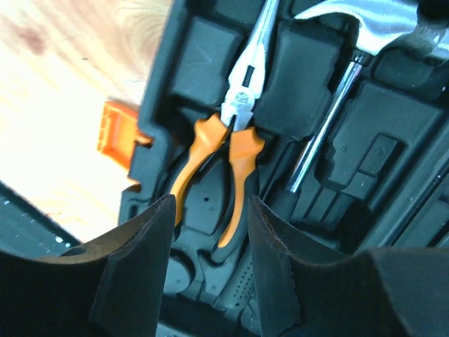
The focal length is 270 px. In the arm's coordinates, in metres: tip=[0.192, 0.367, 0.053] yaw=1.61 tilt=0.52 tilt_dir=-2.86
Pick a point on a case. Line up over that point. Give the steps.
Case: pixel (374, 191)
Going straight down, the gripper lands at: (216, 187)
Gap right in the image ≈ 0.089 m
Gap up in the image ≈ 0.007 m
Image right, in the arm's axes = (cos(yaw), sin(yaw)) = (cos(1.61), sin(1.61)) = (-0.039, 0.999)
Image up, in the arm's axes = (-sin(yaw), cos(yaw)) = (-0.999, -0.039)
Move = gap right * image right + gap up * image up = 0.089 * (-0.039, 0.999) + 0.007 * (-0.999, -0.039) = (-0.010, 0.089) m
Target = tip + move = (0.192, 0.367) + (-0.010, 0.089) = (0.182, 0.456) m
Distance to move = sqrt((-0.010)^2 + 0.089^2) = 0.090 m
Already lined up (within 0.02 m)? 0.090 >= 0.02, so no
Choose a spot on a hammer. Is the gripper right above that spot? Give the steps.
Hammer: pixel (389, 22)
Going straight down, the gripper lands at: (216, 187)
Gap right in the image ≈ 0.079 m
Gap up in the image ≈ 0.089 m
Image right, in the arm's axes = (cos(yaw), sin(yaw)) = (cos(1.61), sin(1.61)) = (-0.039, 0.999)
Image up, in the arm's axes = (-sin(yaw), cos(yaw)) = (-0.999, -0.039)
Move = gap right * image right + gap up * image up = 0.079 * (-0.039, 0.999) + 0.089 * (-0.999, -0.039) = (-0.092, 0.075) m
Target = tip + move = (0.192, 0.367) + (-0.092, 0.075) = (0.100, 0.442) m
Distance to move = sqrt((-0.092)^2 + 0.075^2) = 0.119 m
Lined up (within 0.02 m)? 0.119 >= 0.02, so no
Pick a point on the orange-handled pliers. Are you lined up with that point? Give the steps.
Orange-handled pliers: pixel (247, 76)
Going straight down, the gripper lands at: (216, 187)
Gap right in the image ≈ 0.018 m
Gap up in the image ≈ 0.065 m
Image right, in the arm's axes = (cos(yaw), sin(yaw)) = (cos(1.61), sin(1.61)) = (-0.039, 0.999)
Image up, in the arm's axes = (-sin(yaw), cos(yaw)) = (-0.999, -0.039)
Move = gap right * image right + gap up * image up = 0.018 * (-0.039, 0.999) + 0.065 * (-0.999, -0.039) = (-0.066, 0.015) m
Target = tip + move = (0.192, 0.367) + (-0.066, 0.015) = (0.126, 0.382) m
Distance to move = sqrt((-0.066)^2 + 0.015^2) = 0.068 m
Lined up (within 0.02 m)? 0.068 >= 0.02, so no
